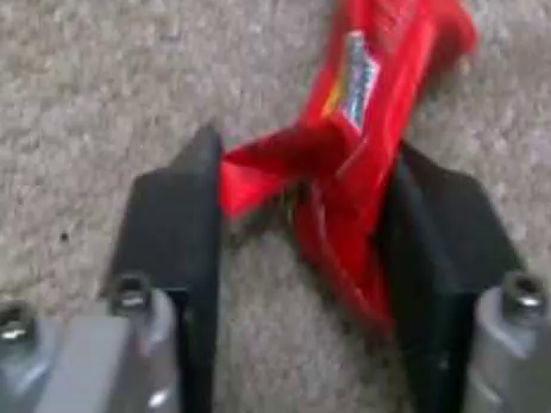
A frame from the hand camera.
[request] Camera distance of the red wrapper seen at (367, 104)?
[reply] 11.7 centimeters
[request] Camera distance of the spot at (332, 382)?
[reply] 13.5 centimeters
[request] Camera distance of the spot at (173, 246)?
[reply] 9.6 centimeters
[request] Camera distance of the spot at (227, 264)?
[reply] 13.8 centimeters
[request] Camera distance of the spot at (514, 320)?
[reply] 8.6 centimeters
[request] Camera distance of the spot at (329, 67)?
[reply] 12.4 centimeters
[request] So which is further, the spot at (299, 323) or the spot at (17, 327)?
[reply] the spot at (299, 323)
